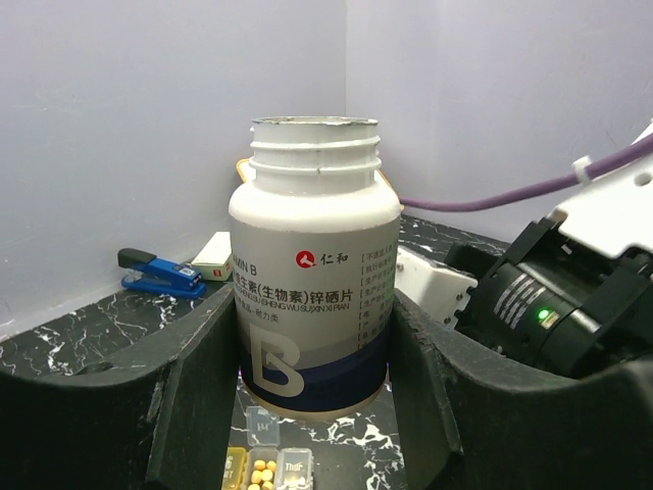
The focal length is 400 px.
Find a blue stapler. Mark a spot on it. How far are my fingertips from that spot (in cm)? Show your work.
Where the fingertips would meet: pixel (314, 298), depth ≈ 14.9 cm
Blue stapler: pixel (157, 276), depth ≈ 61.8 cm
Forward = object depth − fingertip depth = 61.8 − 14.9 = 46.9 cm
Right of the fingertips ≈ -24.8 cm
Down from the fingertips ≈ 2.5 cm
Total distance = √(forward² + right² + down²) = √(46.9² + (-24.8)² + 2.5²) = 53.1 cm
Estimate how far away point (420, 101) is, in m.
0.810
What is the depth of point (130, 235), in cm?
66.7
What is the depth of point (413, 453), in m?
0.101
